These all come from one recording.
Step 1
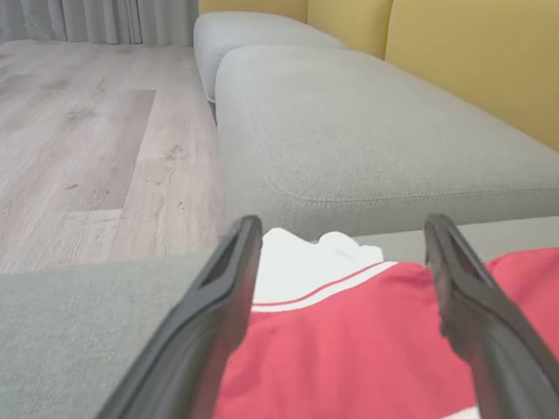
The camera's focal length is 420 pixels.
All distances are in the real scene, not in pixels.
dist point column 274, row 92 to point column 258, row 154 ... 0.275 meters
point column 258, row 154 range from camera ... 0.643 meters
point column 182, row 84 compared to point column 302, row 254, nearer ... Point column 302, row 254
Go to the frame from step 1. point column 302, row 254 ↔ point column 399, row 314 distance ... 0.106 meters
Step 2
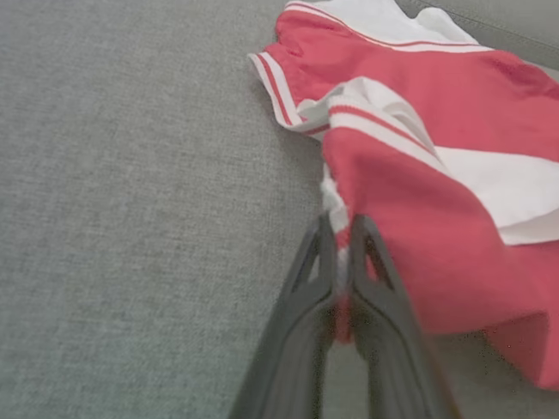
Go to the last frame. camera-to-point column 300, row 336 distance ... 0.069 meters
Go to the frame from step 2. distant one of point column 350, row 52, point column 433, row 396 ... Point column 350, row 52
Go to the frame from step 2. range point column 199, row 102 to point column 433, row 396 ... 0.160 meters
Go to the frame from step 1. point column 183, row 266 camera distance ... 0.351 meters
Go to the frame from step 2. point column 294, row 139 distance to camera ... 0.186 meters
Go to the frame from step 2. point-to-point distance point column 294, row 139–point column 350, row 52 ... 0.079 meters
